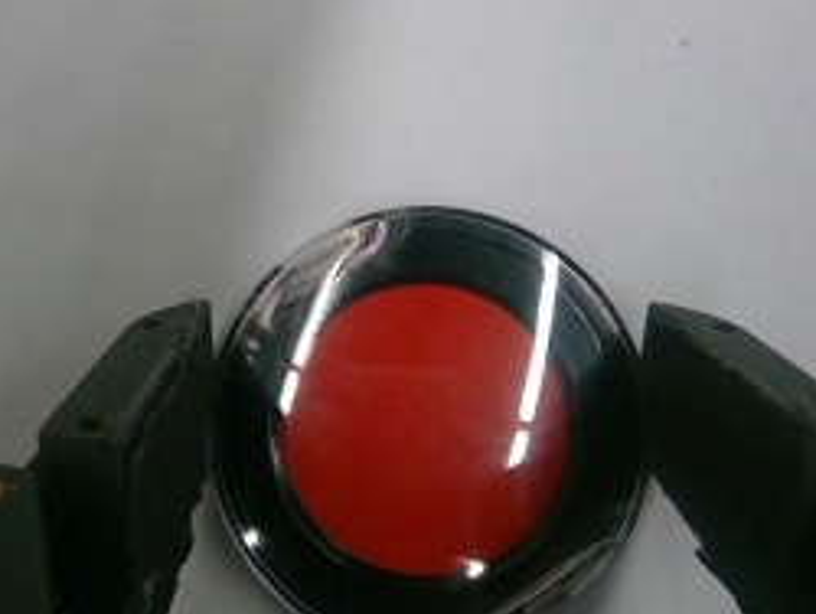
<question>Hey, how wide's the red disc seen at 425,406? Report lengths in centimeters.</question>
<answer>3.5 cm</answer>
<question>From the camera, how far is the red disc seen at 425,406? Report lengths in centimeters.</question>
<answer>8.9 cm</answer>
